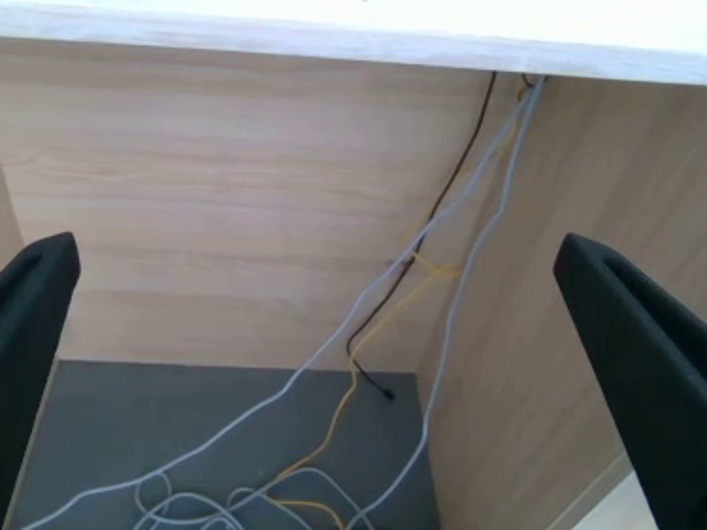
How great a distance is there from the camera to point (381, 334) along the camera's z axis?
124.6 centimetres

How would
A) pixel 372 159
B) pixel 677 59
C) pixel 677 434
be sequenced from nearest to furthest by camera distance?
1. pixel 677 434
2. pixel 677 59
3. pixel 372 159

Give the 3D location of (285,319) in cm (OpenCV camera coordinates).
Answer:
(-13.0, 10.5, 120.4)

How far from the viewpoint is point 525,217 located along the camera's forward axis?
0.895m

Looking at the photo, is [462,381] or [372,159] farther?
[462,381]

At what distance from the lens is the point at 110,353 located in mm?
1241

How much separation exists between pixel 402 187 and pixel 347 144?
4.77 inches

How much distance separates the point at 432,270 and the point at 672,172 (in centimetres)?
54.2

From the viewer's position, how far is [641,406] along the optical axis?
111 millimetres

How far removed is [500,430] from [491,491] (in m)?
0.097

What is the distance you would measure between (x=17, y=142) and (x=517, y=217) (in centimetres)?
72.7

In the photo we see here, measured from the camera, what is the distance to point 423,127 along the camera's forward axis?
92.9 centimetres

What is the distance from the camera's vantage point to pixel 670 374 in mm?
103

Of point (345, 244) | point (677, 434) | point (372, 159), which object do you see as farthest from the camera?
point (345, 244)

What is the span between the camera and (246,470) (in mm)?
1148

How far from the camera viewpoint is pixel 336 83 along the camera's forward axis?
867 mm

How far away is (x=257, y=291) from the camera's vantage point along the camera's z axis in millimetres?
1142

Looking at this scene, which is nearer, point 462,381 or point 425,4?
point 425,4

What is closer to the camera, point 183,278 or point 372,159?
point 372,159

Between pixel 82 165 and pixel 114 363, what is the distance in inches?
19.11

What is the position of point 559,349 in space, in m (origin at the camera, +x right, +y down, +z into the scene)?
(0.243, 0.102, 0.791)

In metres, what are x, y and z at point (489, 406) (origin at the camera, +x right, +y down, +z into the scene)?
(0.201, 0.213, 0.978)

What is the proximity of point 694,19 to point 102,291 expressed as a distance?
3.337ft
